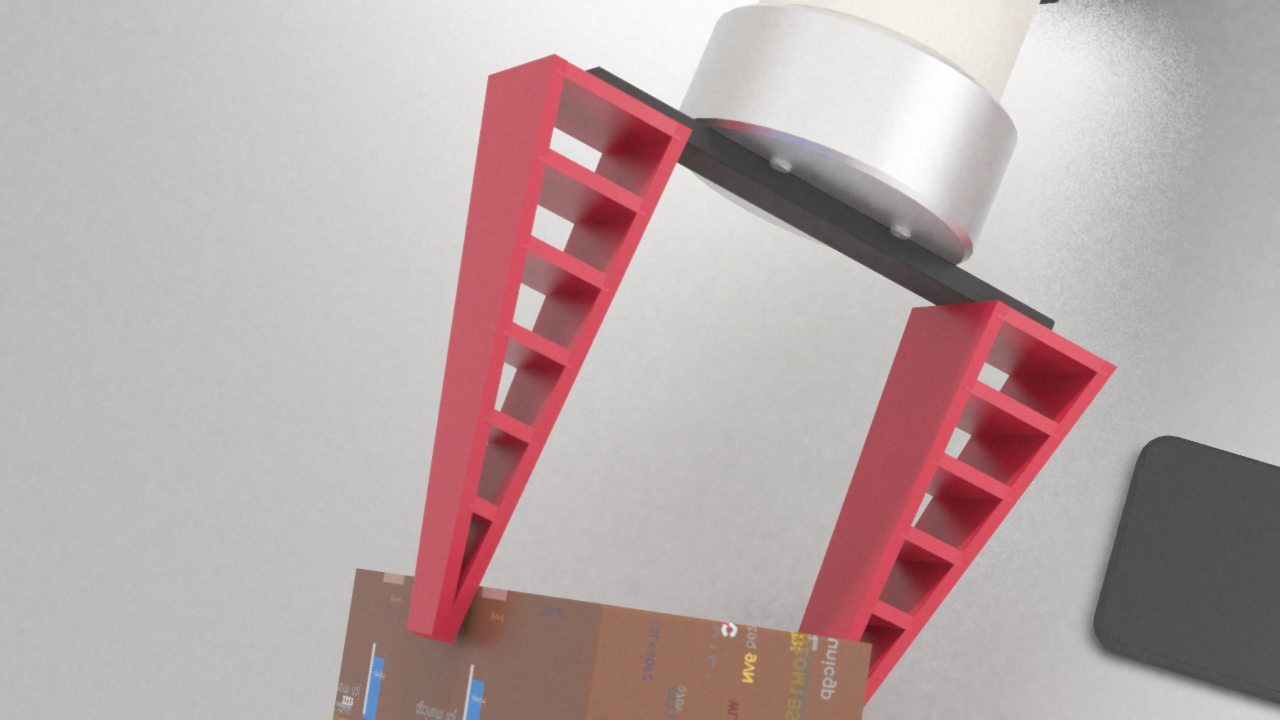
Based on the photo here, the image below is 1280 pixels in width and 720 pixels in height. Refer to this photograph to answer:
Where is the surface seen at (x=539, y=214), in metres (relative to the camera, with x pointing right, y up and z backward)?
(-0.032, 0.047, -0.895)

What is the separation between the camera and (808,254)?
88.9cm

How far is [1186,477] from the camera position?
855 mm

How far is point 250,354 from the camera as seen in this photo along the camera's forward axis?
88.1 cm

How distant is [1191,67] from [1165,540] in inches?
6.45

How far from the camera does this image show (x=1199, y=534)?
2.784ft

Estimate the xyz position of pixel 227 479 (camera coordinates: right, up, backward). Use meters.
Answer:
(-0.129, -0.037, -0.868)

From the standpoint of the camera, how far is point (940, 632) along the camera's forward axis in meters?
0.848

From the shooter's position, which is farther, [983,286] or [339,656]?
[339,656]

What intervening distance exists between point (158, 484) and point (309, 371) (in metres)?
0.059

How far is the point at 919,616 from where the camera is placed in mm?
635

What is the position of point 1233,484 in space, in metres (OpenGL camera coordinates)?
(0.183, -0.038, -0.854)

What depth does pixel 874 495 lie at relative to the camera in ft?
2.122

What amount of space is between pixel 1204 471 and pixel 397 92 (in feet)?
0.942

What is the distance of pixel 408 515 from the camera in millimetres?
863

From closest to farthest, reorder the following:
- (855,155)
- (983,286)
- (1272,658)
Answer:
(855,155)
(983,286)
(1272,658)

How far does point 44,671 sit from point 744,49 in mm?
349

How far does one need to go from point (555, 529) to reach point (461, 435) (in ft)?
0.868

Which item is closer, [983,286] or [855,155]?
[855,155]

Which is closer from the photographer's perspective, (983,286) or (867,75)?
(867,75)

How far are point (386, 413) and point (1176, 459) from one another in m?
0.247

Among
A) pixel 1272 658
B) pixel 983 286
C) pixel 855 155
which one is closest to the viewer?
pixel 855 155

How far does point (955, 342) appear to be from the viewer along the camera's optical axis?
64.6 centimetres
